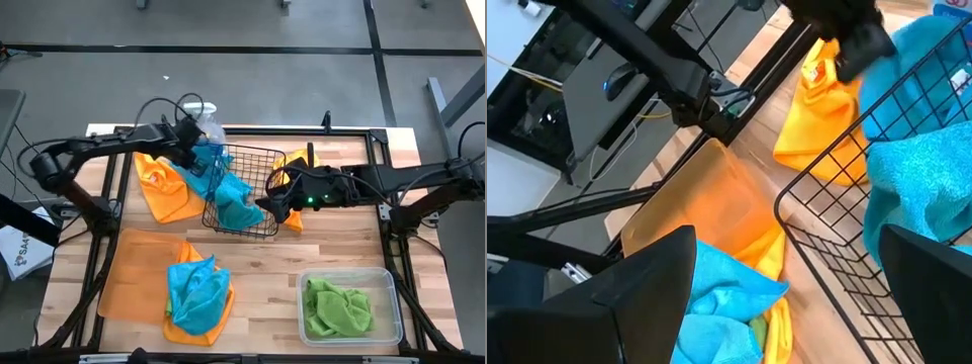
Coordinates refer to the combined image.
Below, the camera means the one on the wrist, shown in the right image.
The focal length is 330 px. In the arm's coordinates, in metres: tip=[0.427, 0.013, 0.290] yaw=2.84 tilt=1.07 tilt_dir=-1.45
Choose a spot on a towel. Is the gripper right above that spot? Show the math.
Towel: at (906, 51)
Where the gripper would land: (958, 338)
Gap right in the picture ≈ 0.045 m (measured parallel to the ground, though from here the point appears left of the landing spot)
Gap up in the picture ≈ 0.288 m
Picture right, in the arm's axes = (cos(yaw), sin(yaw)) = (cos(2.84), sin(2.84)) = (-0.955, 0.297)
Picture up, in the arm's axes = (-sin(yaw), cos(yaw)) = (-0.297, -0.955)
Move = gap right × picture right + gap up × picture up = 0.045 × (-0.955, 0.297) + 0.288 × (-0.297, -0.955) = (-0.129, -0.262) m
Goal = tip + move = (0.427, 0.013) + (-0.129, -0.262) = (0.298, -0.249) m
Distance to move = √((-0.129)² + (-0.262)²) = 0.292 m
Lined up (within 0.02 m)? 0.292 ≥ 0.02, so no
